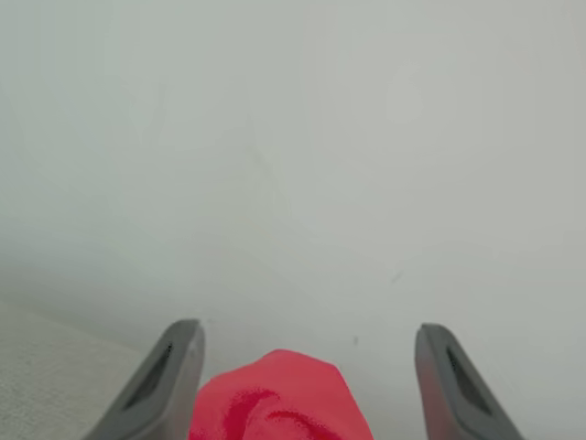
**Estimate the distance between the camera and the spot at pixel <418, 311>.**
About 529 mm.

**i need the depth for the spot at pixel <307, 49>**
Roughly 472 mm.

**What is the range offset of the spot at pixel <112, 148> behind the spot at pixel <397, 206>?**
Around 88 mm, I think.

**What's the depth to the spot at pixel <269, 44>?**
I'd say 482 mm.

**Given 1000 mm, is the spot at pixel <474, 302> nearer the camera than that? Reply YES or NO.**
YES

